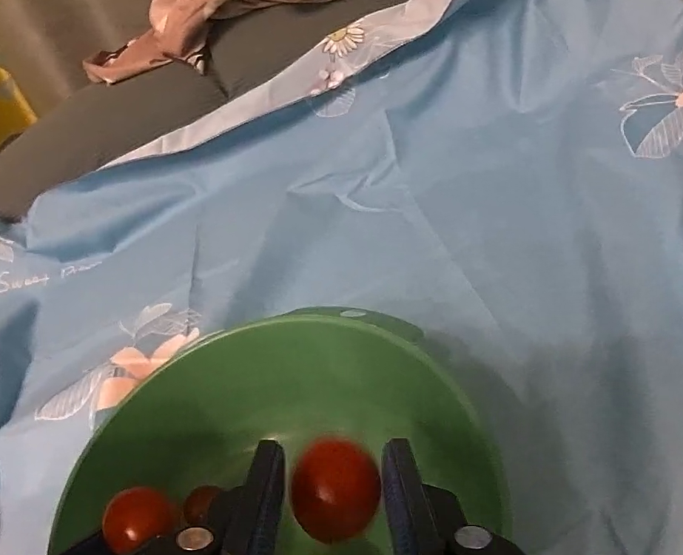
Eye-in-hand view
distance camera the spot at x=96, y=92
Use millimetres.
544 millimeters

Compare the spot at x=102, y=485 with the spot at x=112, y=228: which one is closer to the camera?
the spot at x=102, y=485

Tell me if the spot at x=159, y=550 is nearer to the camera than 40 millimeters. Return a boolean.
false

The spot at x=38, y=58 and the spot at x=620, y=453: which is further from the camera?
the spot at x=38, y=58

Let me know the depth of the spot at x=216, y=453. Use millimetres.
241 millimeters

